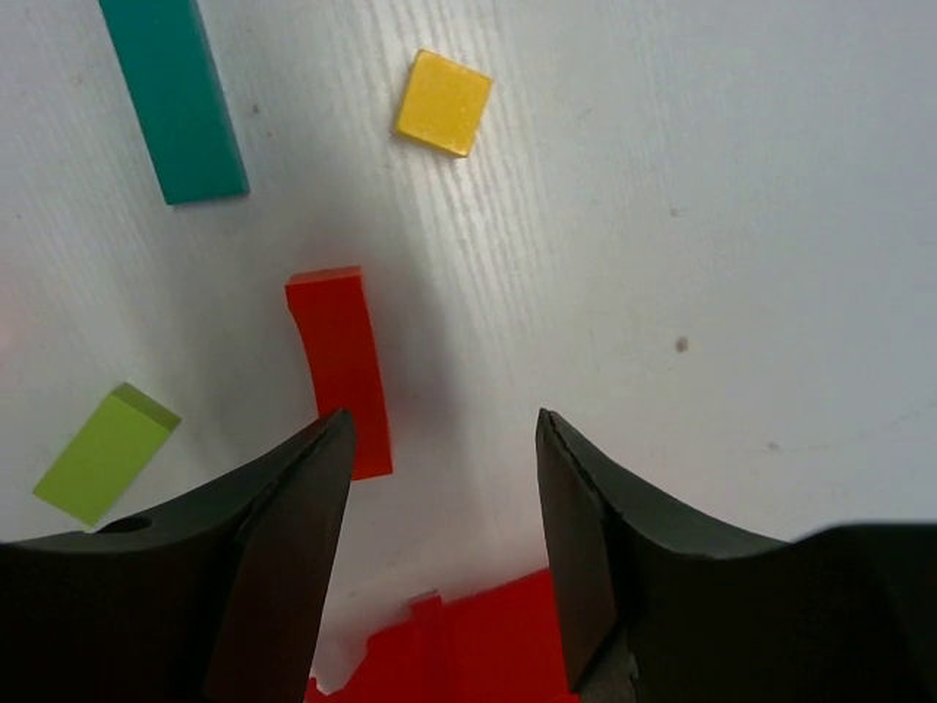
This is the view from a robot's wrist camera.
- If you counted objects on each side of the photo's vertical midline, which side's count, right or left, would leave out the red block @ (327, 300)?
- Right
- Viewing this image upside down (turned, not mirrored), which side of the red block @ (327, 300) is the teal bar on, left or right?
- Right
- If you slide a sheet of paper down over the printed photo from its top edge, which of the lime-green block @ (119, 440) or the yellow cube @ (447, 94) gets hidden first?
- The yellow cube
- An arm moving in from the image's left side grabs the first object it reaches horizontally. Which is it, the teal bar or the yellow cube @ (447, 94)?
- The teal bar
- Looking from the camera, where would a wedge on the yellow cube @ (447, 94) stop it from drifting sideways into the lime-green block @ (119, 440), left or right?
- Left
